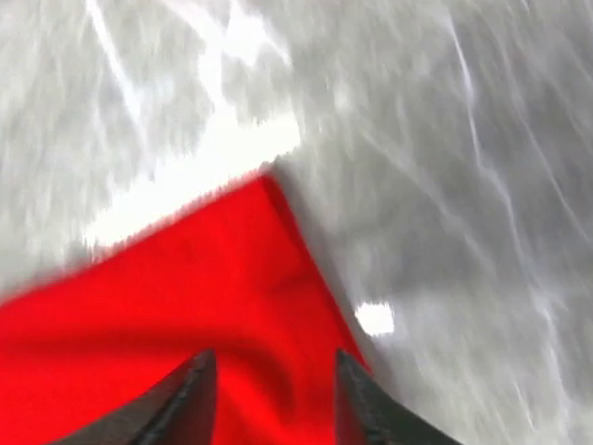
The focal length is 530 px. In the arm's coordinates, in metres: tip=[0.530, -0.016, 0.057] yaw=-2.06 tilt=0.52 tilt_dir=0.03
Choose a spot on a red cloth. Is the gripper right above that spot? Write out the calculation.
Red cloth: at (224, 280)
Going straight down, the gripper lands at: (303, 314)
Gap right in the picture ≈ -0.028 m
Gap up in the picture ≈ 0.009 m
Picture right, in the arm's axes = (cos(yaw), sin(yaw)) = (cos(-2.06), sin(-2.06)) = (-0.470, -0.883)
Picture up, in the arm's axes = (-sin(yaw), cos(yaw)) = (0.883, -0.470)
Move = gap right · picture right + gap up · picture up = -0.028 · (-0.470, -0.883) + 0.009 · (0.883, -0.470) = (0.021, 0.020) m
Goal = tip + move = (0.530, -0.016) + (0.021, 0.020) = (0.551, 0.004) m
Distance to move = √(0.021² + 0.020²) = 0.029 m
Lined up (within 0.02 m)? 0.029 ≥ 0.02, so no
